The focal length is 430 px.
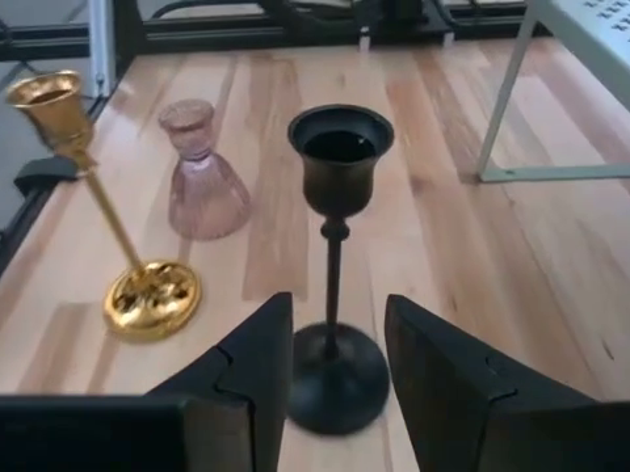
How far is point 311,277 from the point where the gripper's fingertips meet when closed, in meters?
0.20

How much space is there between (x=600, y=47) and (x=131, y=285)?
0.30 m

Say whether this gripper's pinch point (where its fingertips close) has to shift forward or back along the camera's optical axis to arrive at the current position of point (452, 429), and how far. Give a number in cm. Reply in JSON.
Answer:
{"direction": "back", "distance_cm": 4.1}

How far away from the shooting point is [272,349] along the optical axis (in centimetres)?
7.4

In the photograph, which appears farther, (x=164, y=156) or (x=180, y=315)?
(x=164, y=156)

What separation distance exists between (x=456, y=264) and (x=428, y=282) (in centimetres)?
2.8

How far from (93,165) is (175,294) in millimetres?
107

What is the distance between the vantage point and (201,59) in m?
0.56

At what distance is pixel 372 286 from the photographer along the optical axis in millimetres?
299

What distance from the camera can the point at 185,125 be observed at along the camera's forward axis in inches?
11.38

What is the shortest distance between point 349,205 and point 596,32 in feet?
0.56

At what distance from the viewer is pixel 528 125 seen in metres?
0.43

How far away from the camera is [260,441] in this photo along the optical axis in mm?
66

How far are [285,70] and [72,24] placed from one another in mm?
340

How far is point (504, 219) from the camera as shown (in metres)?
0.34

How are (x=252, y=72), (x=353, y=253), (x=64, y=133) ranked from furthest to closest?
1. (x=252, y=72)
2. (x=353, y=253)
3. (x=64, y=133)

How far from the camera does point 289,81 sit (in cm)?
50.8

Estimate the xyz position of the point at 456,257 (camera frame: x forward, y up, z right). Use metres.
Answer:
(0.315, -0.016, 0.103)

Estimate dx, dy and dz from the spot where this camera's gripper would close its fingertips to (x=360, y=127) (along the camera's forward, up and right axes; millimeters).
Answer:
(29, 54, 8)

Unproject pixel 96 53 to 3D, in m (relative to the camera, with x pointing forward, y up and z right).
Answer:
(0.496, 0.217, -0.260)

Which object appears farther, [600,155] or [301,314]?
[600,155]

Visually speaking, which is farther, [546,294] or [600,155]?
[600,155]

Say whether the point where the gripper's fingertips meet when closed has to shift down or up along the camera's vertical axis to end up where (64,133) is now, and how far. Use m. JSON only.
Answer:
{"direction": "up", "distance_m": 0.066}

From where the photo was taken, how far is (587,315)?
0.28m

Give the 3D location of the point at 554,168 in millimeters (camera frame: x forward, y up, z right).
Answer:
(381, 59, 210)

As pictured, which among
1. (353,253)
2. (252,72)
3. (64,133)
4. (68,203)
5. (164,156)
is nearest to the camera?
(64,133)

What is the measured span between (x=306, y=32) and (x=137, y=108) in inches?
9.50
